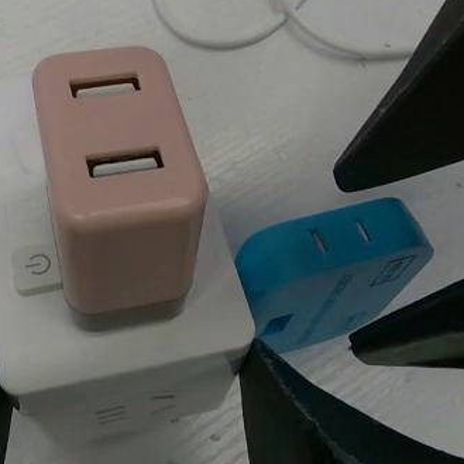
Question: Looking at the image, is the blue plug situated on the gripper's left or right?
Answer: right

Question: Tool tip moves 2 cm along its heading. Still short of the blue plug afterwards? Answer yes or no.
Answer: No

